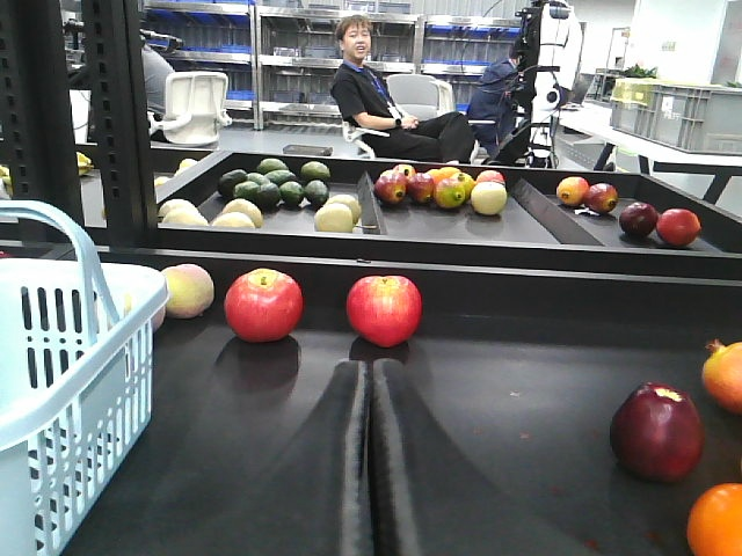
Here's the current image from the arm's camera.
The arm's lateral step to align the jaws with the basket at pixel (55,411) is 19 centimeters to the left.
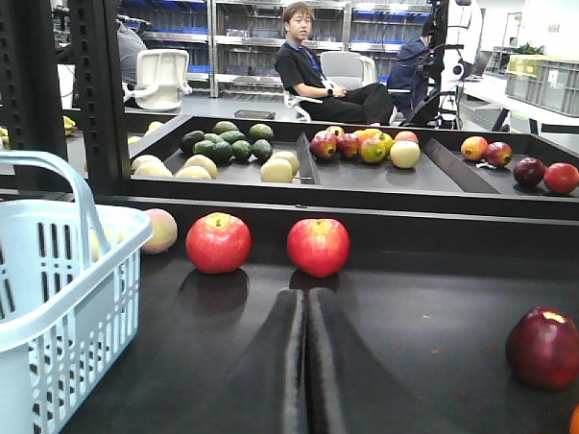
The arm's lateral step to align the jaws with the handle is 25 centimeters to the left.
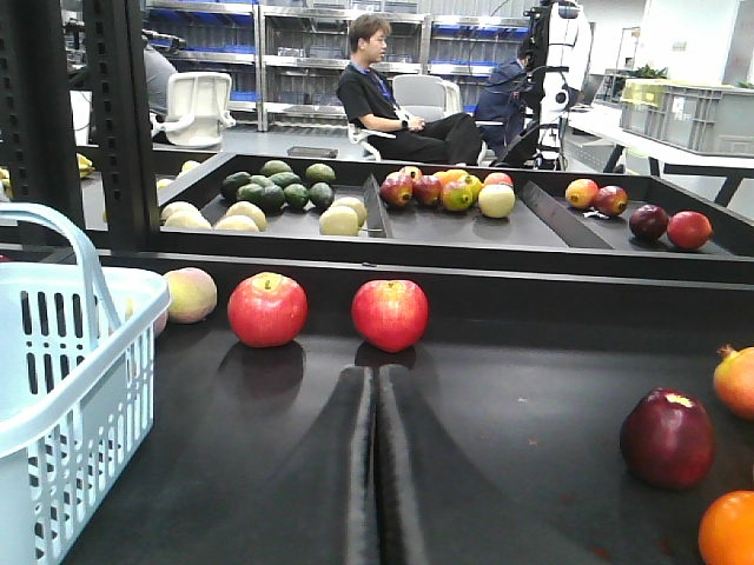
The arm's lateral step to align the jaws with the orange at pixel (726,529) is 25 centimeters to the right.
